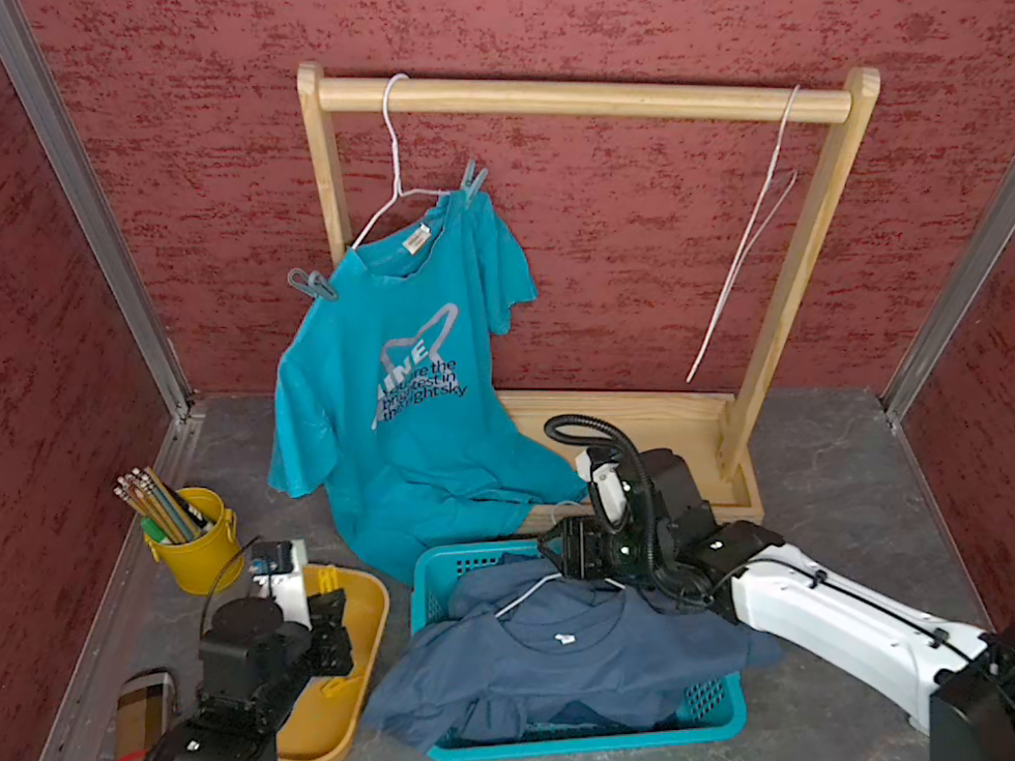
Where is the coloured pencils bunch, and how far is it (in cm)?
(168, 515), 92.6 cm
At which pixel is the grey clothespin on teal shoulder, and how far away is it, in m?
(315, 284), 0.709 m
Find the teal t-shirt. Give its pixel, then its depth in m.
(396, 400), 0.993 m
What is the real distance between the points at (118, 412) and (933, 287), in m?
1.203
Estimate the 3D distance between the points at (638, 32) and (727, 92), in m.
0.184
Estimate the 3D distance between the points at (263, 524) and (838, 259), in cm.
89.6
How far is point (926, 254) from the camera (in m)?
1.056
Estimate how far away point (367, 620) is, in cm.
92.1
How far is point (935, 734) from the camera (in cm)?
46.5
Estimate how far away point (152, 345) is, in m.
1.149
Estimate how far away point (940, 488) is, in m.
1.161
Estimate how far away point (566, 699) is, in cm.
81.9
